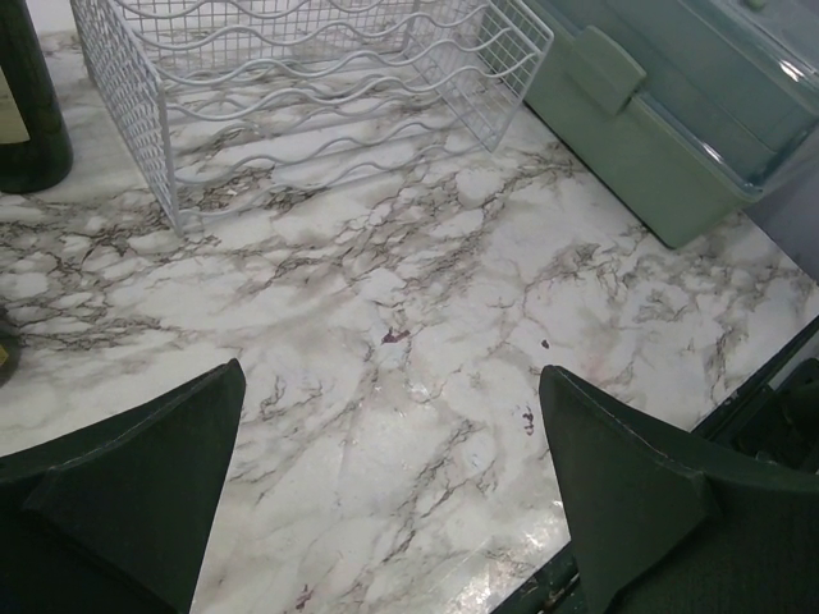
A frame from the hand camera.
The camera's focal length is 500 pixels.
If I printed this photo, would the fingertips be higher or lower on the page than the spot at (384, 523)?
higher
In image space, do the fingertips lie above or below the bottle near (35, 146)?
below
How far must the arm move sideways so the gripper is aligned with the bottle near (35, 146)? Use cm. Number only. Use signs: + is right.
-27.3
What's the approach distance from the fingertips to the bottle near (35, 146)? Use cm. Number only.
24.9
